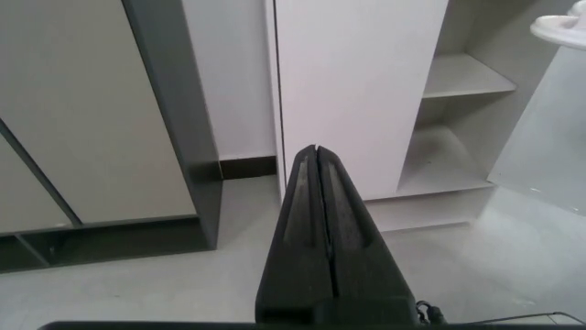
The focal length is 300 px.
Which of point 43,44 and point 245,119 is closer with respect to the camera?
point 43,44

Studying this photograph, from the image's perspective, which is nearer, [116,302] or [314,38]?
[314,38]

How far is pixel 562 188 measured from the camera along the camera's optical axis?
582 mm

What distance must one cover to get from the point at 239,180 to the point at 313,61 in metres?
0.520

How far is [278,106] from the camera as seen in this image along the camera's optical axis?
487 millimetres

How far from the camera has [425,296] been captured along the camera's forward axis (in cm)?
62.2

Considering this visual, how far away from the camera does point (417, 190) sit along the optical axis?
66.0 cm

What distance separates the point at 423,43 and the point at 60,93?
1.769 feet

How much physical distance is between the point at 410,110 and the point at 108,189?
22.14 inches

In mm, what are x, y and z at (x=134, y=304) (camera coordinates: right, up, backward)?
(-328, -281, -616)

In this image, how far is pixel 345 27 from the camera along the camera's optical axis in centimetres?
41.7

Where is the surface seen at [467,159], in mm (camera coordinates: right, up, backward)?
(421, 23, -715)

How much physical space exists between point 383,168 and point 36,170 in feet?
2.050

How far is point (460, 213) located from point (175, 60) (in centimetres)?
72.7

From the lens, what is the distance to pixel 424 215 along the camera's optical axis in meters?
0.738

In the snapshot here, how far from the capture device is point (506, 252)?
691mm

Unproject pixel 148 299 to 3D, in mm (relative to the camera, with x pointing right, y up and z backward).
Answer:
(-301, -272, -624)

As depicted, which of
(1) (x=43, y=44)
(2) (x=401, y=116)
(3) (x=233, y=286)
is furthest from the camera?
(3) (x=233, y=286)

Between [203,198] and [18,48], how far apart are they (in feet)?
1.243

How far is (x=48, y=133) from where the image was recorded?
46.9cm

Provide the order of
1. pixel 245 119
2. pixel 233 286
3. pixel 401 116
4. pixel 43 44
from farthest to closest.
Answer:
pixel 245 119 → pixel 233 286 → pixel 401 116 → pixel 43 44

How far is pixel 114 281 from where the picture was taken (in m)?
0.652
